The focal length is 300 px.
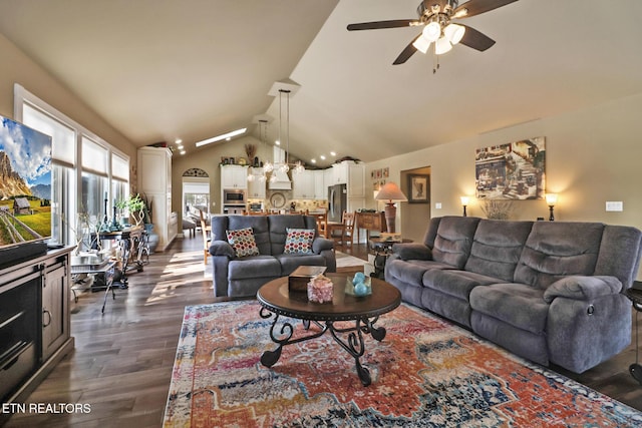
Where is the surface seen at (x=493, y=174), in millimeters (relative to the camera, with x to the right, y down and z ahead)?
(2985, -679, 5191)

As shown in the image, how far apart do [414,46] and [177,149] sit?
7944mm

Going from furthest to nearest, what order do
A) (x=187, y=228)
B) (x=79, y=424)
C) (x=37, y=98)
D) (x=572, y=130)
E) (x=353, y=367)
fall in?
1. (x=187, y=228)
2. (x=572, y=130)
3. (x=37, y=98)
4. (x=353, y=367)
5. (x=79, y=424)

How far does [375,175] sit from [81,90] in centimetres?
682

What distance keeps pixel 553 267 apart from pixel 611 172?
2.30 m

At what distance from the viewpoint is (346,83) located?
531 centimetres

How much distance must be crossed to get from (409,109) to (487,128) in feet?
4.43

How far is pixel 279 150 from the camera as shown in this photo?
1048cm

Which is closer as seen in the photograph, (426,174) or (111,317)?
(111,317)

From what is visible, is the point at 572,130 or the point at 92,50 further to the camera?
the point at 572,130

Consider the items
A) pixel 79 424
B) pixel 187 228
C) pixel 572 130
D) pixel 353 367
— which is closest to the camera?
pixel 79 424

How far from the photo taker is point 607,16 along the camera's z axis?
2.80 m

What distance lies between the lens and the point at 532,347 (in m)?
2.08

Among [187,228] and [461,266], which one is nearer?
[461,266]

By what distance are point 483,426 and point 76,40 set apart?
4049mm

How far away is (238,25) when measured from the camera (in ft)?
10.4

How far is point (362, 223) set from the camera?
8375mm

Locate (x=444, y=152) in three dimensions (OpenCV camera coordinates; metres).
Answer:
(2.58, -1.27, 6.23)

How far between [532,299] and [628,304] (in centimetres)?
67

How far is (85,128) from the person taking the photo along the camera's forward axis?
13.0 ft

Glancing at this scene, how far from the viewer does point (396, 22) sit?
7.54ft

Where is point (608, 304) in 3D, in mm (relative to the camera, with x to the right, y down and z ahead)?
(1960, 616, 2041)

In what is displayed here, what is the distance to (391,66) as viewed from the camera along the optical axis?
442 centimetres
